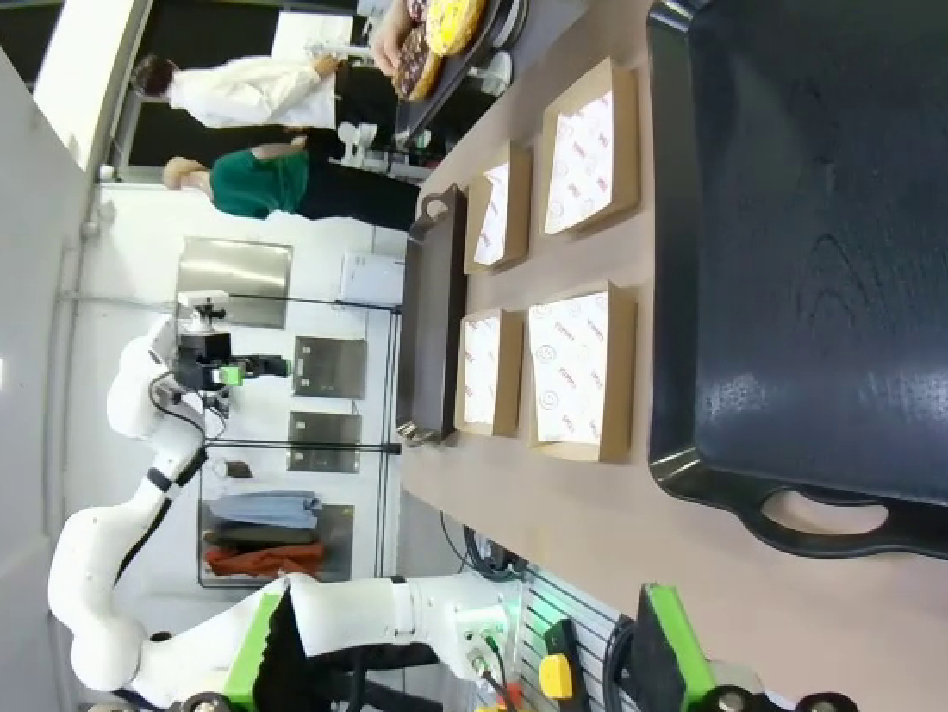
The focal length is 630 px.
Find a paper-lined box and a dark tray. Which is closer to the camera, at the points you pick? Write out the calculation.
Paper-lined box: at (492, 340), depth ≈ 71.8 cm
Dark tray: at (828, 133), depth ≈ 28.4 cm
Comparison: 28.4 < 71.8
Closer to the camera: dark tray
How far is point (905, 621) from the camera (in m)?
0.24
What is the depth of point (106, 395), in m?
3.70
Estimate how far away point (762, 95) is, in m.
0.33
